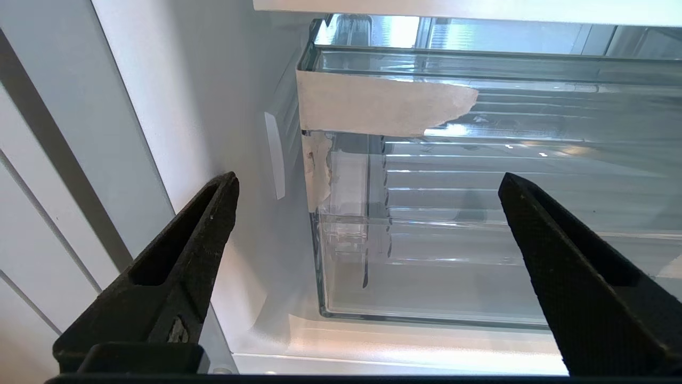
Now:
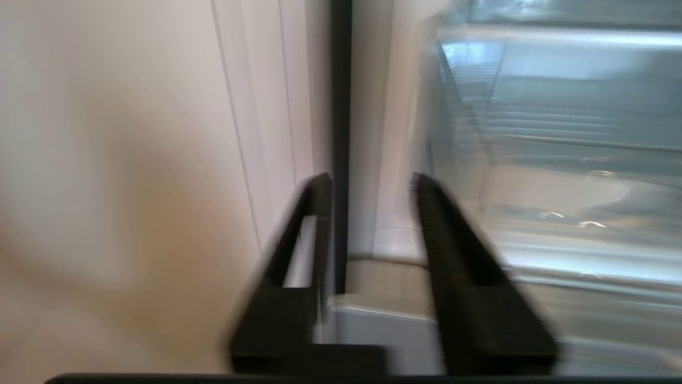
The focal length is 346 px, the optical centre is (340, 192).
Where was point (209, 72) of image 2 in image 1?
out of view
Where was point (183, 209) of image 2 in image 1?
out of view
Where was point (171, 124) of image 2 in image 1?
out of view
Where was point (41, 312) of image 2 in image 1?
out of view
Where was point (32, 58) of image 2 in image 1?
out of view
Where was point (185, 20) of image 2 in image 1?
out of view
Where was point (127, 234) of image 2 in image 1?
out of view
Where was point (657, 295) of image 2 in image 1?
out of view
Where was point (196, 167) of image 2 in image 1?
out of view
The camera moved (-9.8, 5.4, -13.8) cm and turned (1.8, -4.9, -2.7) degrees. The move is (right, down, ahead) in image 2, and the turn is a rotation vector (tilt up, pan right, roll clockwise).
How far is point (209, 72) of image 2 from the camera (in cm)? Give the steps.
In image 1: out of view, so can't triangulate
Estimated depth ≈ 28.3 cm
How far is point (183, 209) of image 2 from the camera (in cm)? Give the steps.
In image 1: out of view, so can't triangulate
Estimated depth ≈ 38.8 cm
